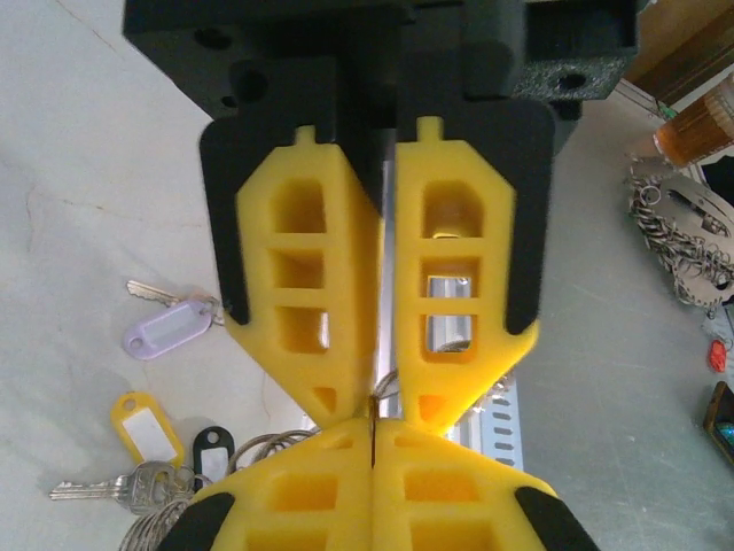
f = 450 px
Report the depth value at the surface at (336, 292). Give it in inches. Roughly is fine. ~3 in.
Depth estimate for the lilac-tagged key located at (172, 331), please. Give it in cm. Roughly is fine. ~26 cm.
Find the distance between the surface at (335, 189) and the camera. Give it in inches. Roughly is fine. ~3 in.
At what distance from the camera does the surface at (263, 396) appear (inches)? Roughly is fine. ~11 in.
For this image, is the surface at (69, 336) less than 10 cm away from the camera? No.
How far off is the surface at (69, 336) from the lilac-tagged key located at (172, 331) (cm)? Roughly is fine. ~5 cm.
